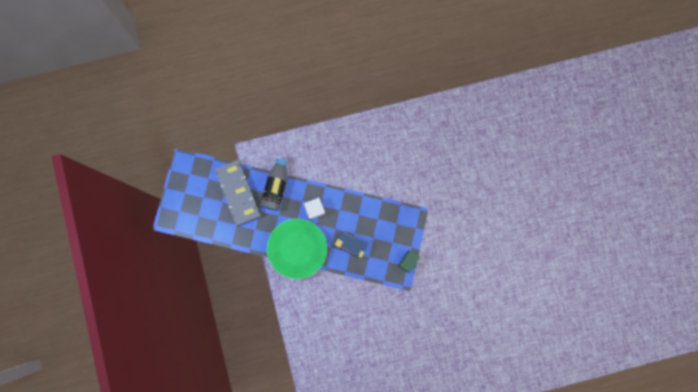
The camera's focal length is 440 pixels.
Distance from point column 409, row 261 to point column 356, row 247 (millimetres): 137
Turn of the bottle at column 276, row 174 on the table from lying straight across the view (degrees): 77
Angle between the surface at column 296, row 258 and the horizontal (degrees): 2
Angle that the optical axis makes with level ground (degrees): 80
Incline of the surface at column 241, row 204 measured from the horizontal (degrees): 0
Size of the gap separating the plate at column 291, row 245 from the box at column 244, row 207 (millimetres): 48
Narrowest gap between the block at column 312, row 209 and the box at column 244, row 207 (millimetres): 114
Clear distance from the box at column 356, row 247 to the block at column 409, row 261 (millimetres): 94
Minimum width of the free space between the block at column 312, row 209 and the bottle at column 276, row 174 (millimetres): 58
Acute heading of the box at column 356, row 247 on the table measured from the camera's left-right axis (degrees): 25
